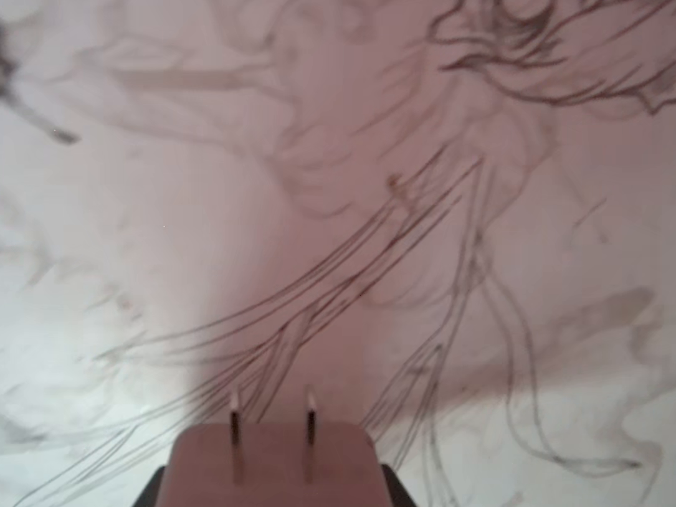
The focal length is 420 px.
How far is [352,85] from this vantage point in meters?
0.080

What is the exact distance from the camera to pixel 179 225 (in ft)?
0.275

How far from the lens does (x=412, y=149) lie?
0.086 meters

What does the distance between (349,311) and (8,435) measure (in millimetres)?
92

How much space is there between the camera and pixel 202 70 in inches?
2.95

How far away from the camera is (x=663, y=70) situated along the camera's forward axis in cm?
8.7

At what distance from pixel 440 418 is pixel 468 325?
25mm

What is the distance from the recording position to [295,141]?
0.082 meters

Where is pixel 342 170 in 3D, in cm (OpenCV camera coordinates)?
(0.0, -1.5, 8.5)

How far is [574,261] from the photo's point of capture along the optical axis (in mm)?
99

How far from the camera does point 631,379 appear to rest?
0.113m

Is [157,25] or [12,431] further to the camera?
[12,431]

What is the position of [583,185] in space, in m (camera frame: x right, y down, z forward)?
(0.048, -0.013, 0.093)

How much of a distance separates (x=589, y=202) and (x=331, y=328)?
5.8 centimetres

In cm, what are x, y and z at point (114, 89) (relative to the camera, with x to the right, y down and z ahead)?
(-4.2, -2.9, 7.3)

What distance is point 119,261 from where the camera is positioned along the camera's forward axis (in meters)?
0.085

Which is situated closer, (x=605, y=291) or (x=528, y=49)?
(x=528, y=49)

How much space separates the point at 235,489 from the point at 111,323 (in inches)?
1.72

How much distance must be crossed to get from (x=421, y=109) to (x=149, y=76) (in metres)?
0.051

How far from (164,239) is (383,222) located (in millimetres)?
46
